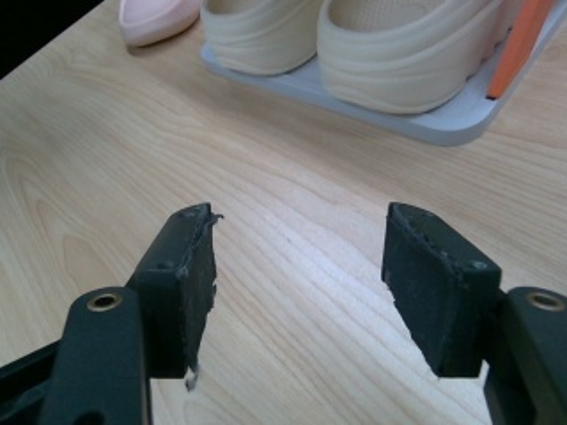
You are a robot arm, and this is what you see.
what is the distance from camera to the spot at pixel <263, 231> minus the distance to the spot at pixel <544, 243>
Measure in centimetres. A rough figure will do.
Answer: 5
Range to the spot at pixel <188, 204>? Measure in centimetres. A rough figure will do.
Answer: 25
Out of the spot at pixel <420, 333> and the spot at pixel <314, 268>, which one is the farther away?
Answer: spot at pixel <314, 268>
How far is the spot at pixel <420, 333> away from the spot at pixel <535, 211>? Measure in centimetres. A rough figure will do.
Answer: 14
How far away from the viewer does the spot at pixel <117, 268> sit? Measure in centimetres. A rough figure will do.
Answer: 24
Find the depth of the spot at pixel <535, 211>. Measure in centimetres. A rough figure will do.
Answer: 19
